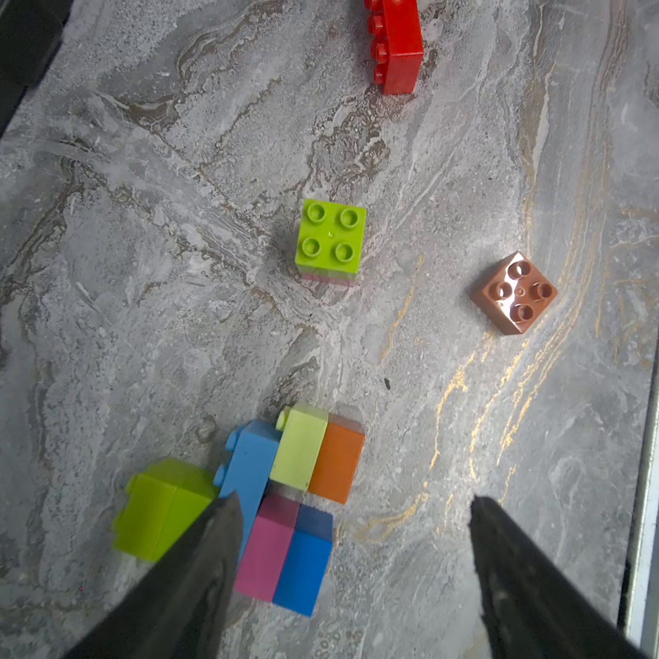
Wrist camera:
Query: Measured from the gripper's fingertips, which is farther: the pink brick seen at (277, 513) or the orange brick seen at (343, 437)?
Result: the pink brick
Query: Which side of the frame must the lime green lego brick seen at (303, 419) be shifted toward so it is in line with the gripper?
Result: right
